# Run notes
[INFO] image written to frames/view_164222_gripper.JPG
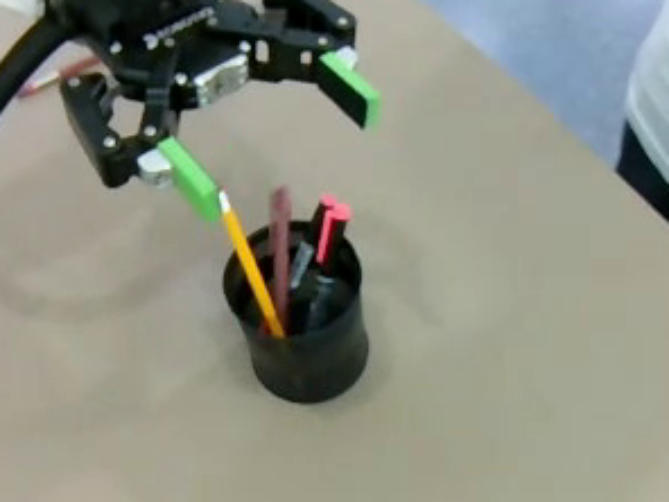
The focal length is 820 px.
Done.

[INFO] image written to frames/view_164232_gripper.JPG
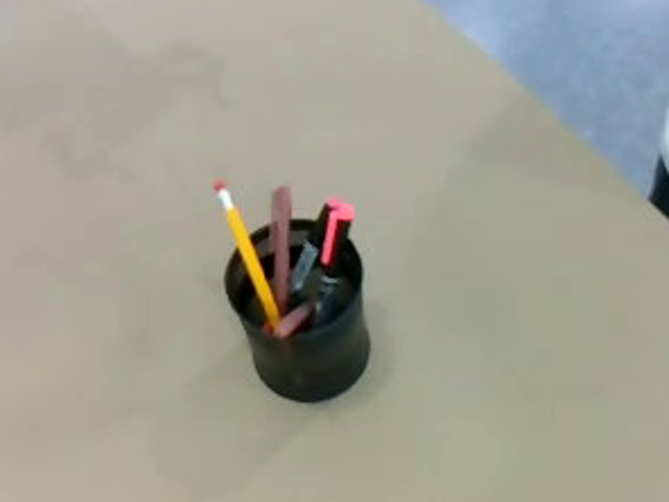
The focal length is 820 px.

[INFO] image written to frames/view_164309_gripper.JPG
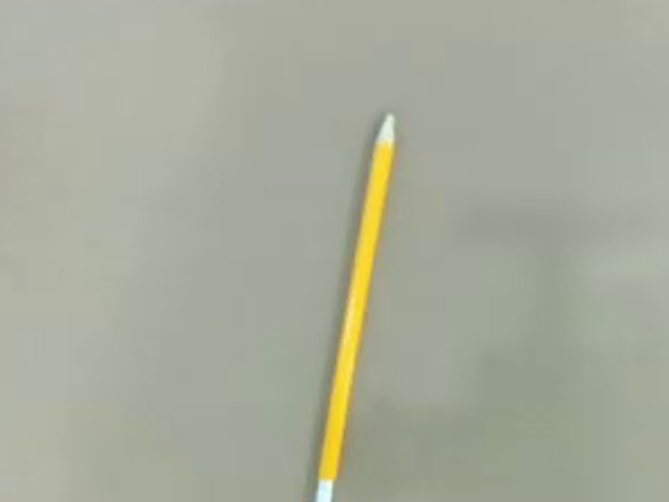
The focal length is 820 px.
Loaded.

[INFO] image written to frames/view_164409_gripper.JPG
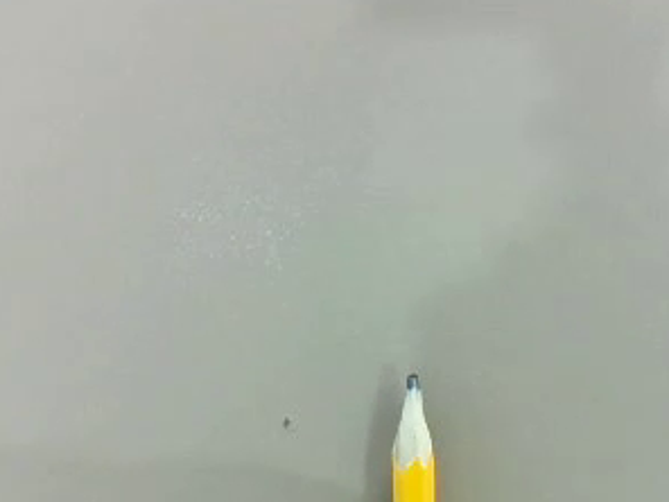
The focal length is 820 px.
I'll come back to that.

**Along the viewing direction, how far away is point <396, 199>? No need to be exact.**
14 centimetres.

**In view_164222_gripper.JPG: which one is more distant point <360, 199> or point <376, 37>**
Point <376, 37>.

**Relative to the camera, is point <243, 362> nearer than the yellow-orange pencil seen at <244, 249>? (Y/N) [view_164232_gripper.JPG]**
N.

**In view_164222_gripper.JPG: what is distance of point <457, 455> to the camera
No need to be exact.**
52 centimetres.

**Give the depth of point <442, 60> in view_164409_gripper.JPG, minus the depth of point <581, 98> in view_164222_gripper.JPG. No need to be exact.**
-184 centimetres.

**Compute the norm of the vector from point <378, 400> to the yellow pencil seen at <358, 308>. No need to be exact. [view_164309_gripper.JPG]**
4 centimetres.

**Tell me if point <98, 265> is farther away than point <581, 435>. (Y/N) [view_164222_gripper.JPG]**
Y.

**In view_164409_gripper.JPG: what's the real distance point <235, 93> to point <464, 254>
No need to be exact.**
5 centimetres.

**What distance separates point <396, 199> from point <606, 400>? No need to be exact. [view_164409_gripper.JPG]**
5 centimetres.

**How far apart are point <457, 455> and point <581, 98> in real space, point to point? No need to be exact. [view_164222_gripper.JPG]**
163 centimetres.

